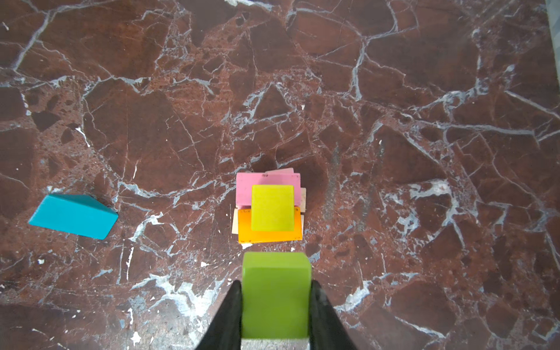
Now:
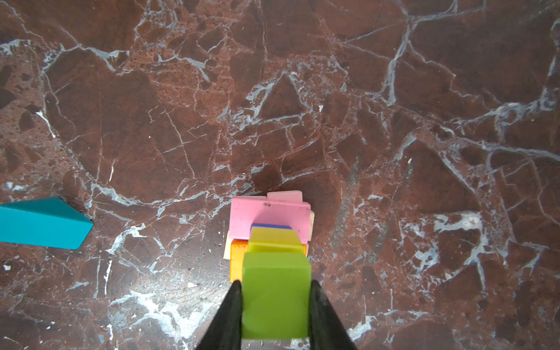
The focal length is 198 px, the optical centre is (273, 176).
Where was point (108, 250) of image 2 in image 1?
[130, 238]
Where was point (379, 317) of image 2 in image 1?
[375, 281]
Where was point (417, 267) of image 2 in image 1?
[402, 231]
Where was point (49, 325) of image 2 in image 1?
[75, 314]
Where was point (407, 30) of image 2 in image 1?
[362, 46]
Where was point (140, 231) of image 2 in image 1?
[158, 219]
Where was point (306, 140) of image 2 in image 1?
[294, 132]
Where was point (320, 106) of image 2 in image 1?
[302, 105]
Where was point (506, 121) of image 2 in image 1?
[452, 105]
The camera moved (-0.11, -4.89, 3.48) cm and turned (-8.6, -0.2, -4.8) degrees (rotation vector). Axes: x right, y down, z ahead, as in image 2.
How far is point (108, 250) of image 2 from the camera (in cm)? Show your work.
Match in image 1: (130, 238)
Lens distortion: small
Without the rotation = (130, 238) rotated by (8.6, 0.2, 4.8) degrees = (132, 195)
Parallax in y = 195 − 250 = -55 px
Pixels from centre = 195 − 176 = 19 px
Depth = (focal length × move down − pixels from centre × move ahead) / parallax = (198 × (-4.89) − 19 × 3.48) / (-55) = (-968.22 − 66.12) / (-55) = -1034.34 / (-55) = 18.8 cm
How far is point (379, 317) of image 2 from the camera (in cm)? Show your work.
Match in image 1: (375, 281)
Lens distortion: small, but non-square pixels can throw off triangulation
Depth by eye ≈ 20.1 cm
